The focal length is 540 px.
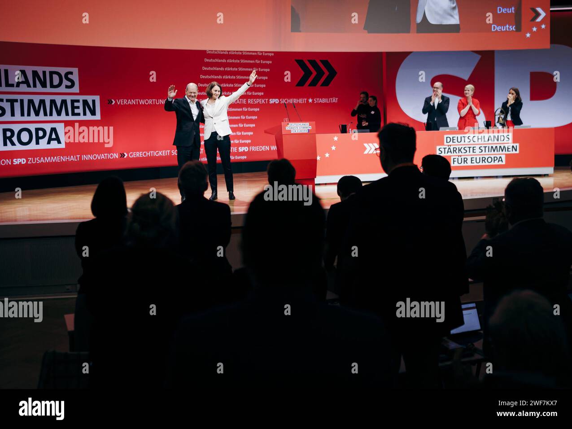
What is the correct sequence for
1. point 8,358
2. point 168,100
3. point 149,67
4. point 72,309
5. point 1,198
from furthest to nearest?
point 149,67
point 1,198
point 168,100
point 72,309
point 8,358

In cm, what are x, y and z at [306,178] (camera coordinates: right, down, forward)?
(25, -44, 666)

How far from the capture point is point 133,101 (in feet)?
30.0

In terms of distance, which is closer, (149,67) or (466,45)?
(466,45)

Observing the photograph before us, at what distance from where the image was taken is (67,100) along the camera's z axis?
27.1 ft

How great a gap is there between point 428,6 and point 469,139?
7.00 ft

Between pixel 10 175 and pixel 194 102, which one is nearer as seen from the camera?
pixel 194 102

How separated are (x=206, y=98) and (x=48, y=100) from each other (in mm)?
2674

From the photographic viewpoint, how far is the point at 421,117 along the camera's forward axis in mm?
10880

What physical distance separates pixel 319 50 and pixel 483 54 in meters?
5.27

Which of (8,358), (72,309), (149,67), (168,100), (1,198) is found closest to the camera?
(8,358)

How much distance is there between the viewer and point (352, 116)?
8.64 metres

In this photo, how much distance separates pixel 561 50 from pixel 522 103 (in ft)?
7.13

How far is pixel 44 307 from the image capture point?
4.57m

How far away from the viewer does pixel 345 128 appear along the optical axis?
8.32 m

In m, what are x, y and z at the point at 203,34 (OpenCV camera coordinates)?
(-1.05, -2.27, 6.81)

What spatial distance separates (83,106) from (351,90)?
207 inches

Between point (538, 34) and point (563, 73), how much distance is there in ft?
12.4

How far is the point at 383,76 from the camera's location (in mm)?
10813

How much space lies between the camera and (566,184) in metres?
7.46

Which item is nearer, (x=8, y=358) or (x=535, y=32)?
(x=8, y=358)

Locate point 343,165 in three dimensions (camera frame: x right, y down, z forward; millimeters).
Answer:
(867, -736, 8059)

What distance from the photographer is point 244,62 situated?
985 centimetres
